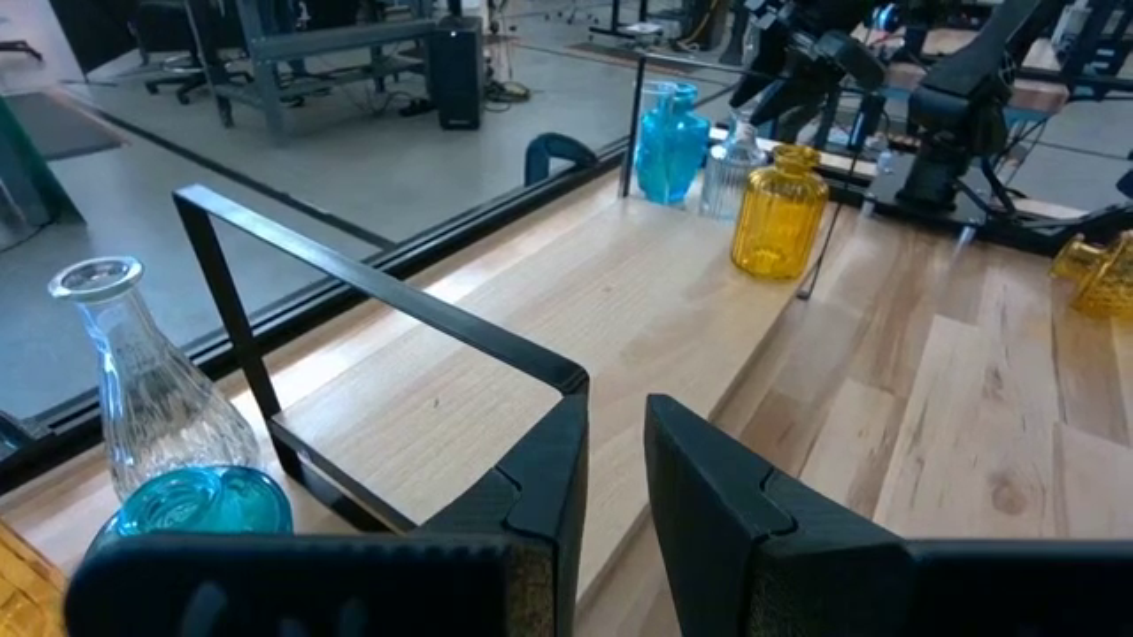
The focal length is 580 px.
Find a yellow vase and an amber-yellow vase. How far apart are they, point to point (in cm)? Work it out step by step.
Yellow vase: at (1094, 266), depth ~ 51.4 cm
Amber-yellow vase: at (788, 193), depth ~ 43.2 cm
Gap in the image plane ~ 31.4 cm
Depth gap = 51.4 - 43.2 = 8.2 cm
Total distance = sqrt(gap in the image plane**2 + depth gap**2) = sqrt(31.4**2 + 8.2**2) = 32.5 cm
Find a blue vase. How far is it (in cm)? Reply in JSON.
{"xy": [675, 130], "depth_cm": 63.2}
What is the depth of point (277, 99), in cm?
326.9
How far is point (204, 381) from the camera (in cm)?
28.5
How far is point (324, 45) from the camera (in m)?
3.288
